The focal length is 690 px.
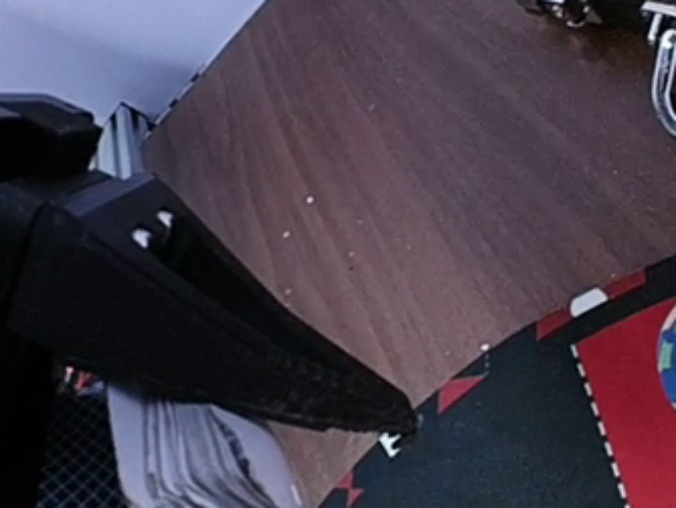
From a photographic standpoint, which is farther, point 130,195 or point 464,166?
point 464,166

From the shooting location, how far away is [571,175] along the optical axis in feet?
0.856

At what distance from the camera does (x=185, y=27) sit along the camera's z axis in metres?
0.553

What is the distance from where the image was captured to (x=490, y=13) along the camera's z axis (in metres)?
0.322

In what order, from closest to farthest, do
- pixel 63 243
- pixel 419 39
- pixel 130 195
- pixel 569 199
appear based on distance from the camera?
pixel 63 243 < pixel 130 195 < pixel 569 199 < pixel 419 39

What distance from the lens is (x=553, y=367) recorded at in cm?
23.7

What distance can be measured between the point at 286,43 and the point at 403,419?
0.357 meters

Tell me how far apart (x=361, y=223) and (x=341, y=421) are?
21.3 cm

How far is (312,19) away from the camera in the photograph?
431 mm

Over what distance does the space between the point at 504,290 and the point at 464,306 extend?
1.9 cm

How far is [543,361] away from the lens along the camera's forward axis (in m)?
0.240

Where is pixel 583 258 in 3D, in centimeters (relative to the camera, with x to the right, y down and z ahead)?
(9.2, 0.2, 24.6)

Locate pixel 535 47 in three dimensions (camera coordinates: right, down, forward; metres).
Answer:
(0.091, -0.093, 0.296)

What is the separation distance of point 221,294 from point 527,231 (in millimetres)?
161

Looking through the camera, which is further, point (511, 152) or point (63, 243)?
point (511, 152)

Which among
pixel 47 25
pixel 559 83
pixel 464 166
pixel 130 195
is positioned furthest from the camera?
pixel 47 25

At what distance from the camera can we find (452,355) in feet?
0.889

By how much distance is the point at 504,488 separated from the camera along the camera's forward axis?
232mm

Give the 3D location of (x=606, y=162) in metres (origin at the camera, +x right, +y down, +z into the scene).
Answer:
(0.105, -0.034, 0.252)

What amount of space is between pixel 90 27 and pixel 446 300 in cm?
40.6

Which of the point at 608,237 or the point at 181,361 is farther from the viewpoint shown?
the point at 608,237

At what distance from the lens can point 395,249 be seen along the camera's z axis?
312 mm

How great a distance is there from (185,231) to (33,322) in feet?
0.158
